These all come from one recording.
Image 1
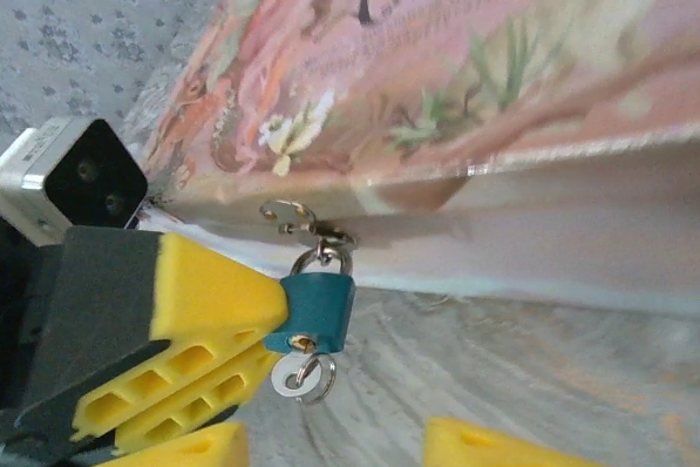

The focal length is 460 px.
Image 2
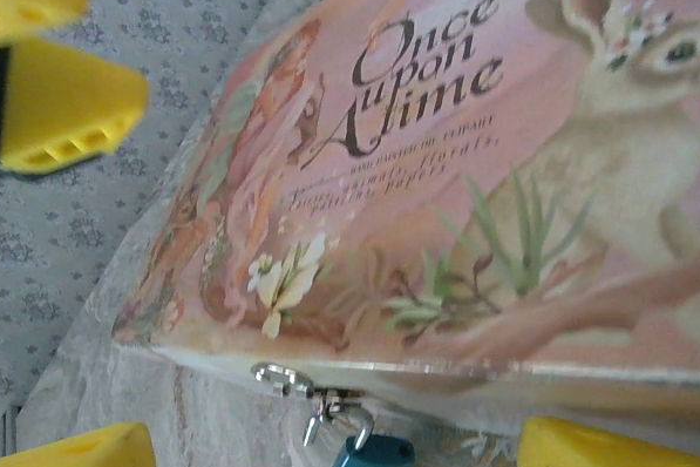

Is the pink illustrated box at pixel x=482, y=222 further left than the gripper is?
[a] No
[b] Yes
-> a
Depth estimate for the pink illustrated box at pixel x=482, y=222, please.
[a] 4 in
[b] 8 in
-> a
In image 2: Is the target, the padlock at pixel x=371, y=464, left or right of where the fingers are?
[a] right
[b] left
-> a
